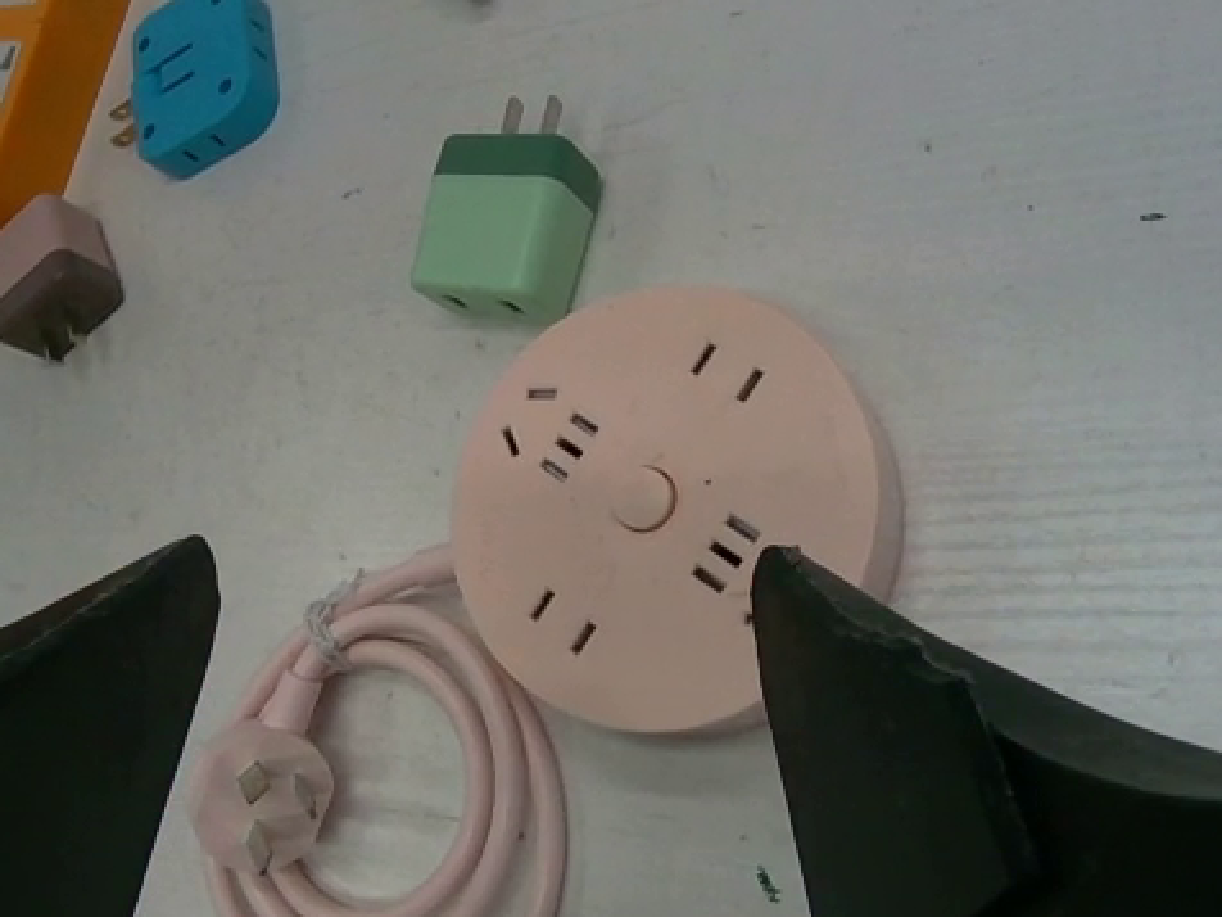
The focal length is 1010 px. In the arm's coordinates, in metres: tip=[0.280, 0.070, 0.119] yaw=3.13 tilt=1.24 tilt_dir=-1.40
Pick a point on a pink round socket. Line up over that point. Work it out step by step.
Pink round socket: at (679, 504)
Where the gripper would land: (662, 631)
Gap right in the picture ≈ 0.006 m
Gap up in the picture ≈ 0.027 m
Picture right, in the arm's axes = (cos(yaw), sin(yaw)) = (cos(3.13), sin(3.13)) = (-1.000, 0.012)
Picture up, in the arm's axes = (-sin(yaw), cos(yaw)) = (-0.012, -1.000)
Move = gap right * picture right + gap up * picture up = 0.006 * (-1.000, 0.012) + 0.027 * (-0.012, -1.000) = (-0.006, -0.027) m
Goal = tip + move = (0.280, 0.070) + (-0.006, -0.027) = (0.274, 0.043) m
Distance to move = sqrt((-0.006)^2 + (-0.027)^2) = 0.028 m
Lined up already (within 0.02 m)? 0.028 >= 0.02, so no
